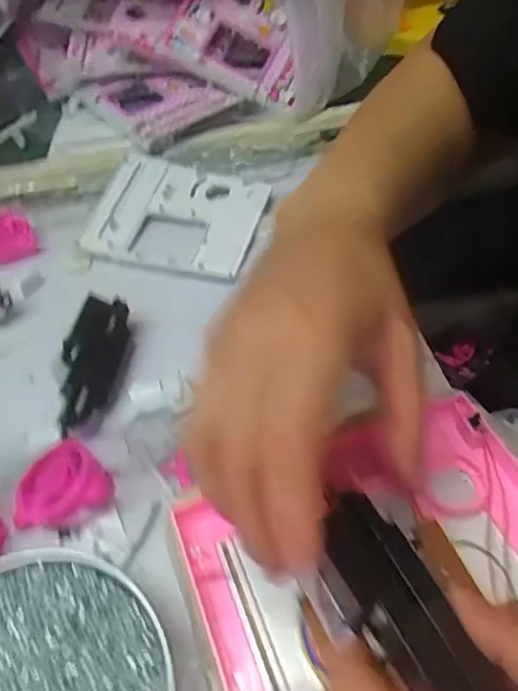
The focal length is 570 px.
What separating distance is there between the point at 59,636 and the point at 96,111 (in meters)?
0.484

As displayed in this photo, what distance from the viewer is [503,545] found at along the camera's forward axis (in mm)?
258

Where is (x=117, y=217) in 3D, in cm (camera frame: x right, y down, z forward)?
(-11.9, -10.8, 48.1)

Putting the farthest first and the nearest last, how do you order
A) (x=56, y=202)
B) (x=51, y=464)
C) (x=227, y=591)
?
(x=56, y=202)
(x=51, y=464)
(x=227, y=591)

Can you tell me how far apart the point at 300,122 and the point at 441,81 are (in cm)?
23.2

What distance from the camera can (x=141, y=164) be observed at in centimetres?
51.1

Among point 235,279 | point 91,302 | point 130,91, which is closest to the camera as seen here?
point 91,302

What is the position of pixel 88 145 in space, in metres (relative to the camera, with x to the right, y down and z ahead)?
(-0.162, -0.189, 0.542)

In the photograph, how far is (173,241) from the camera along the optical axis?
0.461 metres

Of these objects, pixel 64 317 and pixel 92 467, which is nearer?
pixel 92 467

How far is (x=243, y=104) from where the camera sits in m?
0.555

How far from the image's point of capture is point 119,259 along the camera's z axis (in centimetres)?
45.4

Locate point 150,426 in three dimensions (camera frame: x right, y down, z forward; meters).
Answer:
(-0.067, 0.050, 0.350)

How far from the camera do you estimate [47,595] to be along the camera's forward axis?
0.273 m

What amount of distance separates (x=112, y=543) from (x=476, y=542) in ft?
0.612

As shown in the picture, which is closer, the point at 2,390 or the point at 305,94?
the point at 2,390

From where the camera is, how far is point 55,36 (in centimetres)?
60.9

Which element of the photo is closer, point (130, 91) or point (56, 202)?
point (56, 202)

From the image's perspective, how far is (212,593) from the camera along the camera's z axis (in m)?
0.252

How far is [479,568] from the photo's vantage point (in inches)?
9.99

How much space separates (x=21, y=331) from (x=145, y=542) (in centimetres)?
19.6

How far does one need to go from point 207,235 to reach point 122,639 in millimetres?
303

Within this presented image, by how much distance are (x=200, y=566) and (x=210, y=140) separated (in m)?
0.404
